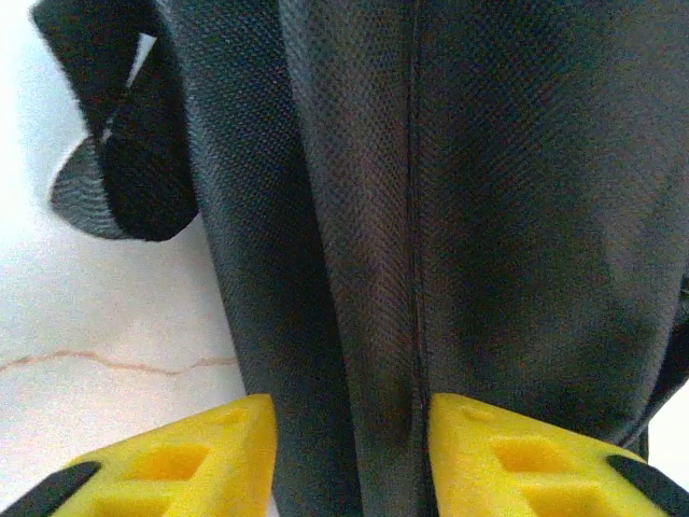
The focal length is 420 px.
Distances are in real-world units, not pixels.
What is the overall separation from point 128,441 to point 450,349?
0.066 m

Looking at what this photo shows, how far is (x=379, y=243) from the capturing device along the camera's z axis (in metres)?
0.073

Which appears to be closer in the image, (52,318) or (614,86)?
(614,86)

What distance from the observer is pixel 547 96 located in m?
0.072

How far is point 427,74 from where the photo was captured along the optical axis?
0.072 metres

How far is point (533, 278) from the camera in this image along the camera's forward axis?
8.7 centimetres

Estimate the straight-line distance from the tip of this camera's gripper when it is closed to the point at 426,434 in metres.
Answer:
0.018

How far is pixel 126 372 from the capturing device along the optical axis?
111 mm

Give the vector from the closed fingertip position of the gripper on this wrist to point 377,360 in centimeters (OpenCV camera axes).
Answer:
(0.5, -1.6, -1.3)

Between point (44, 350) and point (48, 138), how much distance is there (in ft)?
0.158

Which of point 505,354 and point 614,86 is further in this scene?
point 505,354

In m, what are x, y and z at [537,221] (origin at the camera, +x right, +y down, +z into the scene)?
(0.038, -0.007, 0.082)

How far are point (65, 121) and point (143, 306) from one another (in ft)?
0.157

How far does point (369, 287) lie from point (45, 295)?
0.076 metres

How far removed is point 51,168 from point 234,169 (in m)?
0.046

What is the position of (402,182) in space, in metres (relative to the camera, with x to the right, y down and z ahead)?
(0.010, -0.013, 0.074)

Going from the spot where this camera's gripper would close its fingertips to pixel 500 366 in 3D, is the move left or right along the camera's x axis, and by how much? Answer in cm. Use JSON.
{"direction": "right", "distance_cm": 3.4}

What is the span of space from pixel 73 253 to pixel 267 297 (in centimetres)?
4.9

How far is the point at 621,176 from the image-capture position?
0.258 feet

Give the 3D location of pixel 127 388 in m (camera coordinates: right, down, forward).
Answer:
(-0.058, 0.035, 0.112)

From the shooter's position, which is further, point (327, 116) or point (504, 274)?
point (504, 274)

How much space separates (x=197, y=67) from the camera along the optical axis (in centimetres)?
7.3

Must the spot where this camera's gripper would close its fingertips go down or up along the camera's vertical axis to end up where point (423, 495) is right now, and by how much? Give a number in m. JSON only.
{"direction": "down", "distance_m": 0.023}

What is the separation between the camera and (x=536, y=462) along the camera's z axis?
7.2 centimetres

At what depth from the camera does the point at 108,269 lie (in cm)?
10.4
